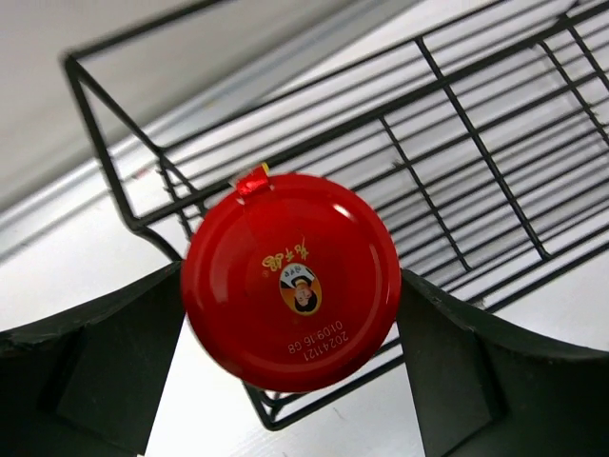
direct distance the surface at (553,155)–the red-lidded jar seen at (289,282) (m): 0.423
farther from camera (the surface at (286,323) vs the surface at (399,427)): surface at (399,427)
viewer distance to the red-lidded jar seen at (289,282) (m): 0.112
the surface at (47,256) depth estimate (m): 0.382
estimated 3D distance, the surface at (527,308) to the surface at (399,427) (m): 0.180
